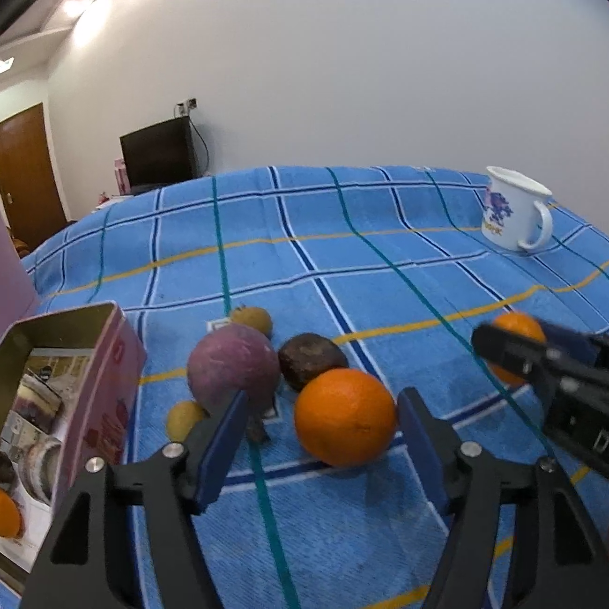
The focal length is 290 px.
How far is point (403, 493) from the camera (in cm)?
11.7
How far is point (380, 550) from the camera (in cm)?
9.6
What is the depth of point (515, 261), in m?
0.287
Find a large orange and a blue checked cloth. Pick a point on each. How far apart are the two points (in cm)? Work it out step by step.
Large orange: pixel (344, 415), depth ≈ 10.8 cm
Blue checked cloth: pixel (307, 244), depth ≈ 29.7 cm
Offset across the image ≈ 12.1 cm
Depth offset = 29.7 - 10.8 = 18.9 cm
Distance = √(offset across the image² + depth offset²) = √(12.1² + 18.9²) = 22.4 cm
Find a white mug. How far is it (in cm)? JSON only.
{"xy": [516, 199], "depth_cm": 27.4}
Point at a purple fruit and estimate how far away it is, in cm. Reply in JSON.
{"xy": [234, 356], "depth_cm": 12.5}
